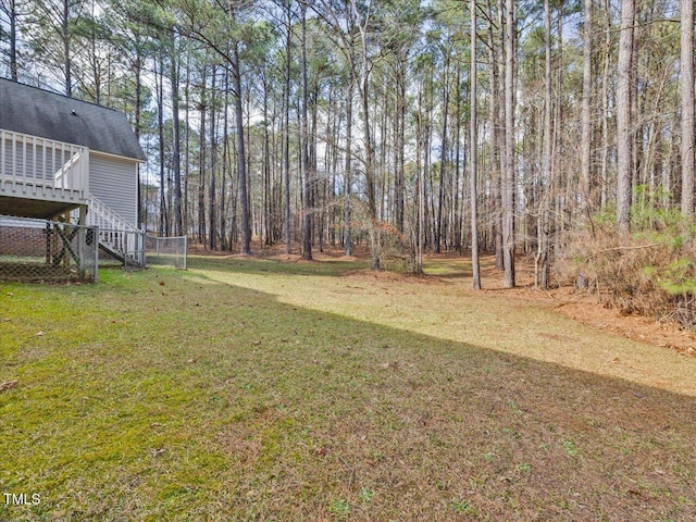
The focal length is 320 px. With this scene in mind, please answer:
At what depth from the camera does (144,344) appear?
3219mm

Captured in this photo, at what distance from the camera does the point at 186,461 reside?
1658 mm

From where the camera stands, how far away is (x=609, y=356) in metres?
4.28

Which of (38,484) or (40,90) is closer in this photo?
(38,484)

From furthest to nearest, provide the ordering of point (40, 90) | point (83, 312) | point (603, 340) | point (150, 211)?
point (150, 211) → point (40, 90) → point (603, 340) → point (83, 312)

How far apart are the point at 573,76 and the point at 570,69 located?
0.45m

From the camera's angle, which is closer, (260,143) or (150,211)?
(260,143)

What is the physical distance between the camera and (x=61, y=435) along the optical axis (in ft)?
5.73

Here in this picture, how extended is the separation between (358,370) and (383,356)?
22.1 inches

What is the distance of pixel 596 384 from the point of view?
3.26 m

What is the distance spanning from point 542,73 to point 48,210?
20.2 metres

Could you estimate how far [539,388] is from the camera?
3.04m

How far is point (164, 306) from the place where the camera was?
16.2ft

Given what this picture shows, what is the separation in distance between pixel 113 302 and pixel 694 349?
28.2 feet

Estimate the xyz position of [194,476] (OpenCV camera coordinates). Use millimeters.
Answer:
(-752, 1055, 1564)

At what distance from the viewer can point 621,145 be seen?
23.9 feet

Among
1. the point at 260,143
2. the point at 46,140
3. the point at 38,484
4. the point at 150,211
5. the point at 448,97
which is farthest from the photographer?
the point at 150,211

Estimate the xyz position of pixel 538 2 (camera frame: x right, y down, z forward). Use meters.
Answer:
(7.92, -10.71, 13.28)

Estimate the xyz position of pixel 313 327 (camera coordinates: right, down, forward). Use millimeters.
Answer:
(-490, 957, 4582)

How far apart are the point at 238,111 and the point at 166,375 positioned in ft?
60.6

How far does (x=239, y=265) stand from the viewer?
1378cm

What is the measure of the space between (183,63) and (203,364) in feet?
71.1
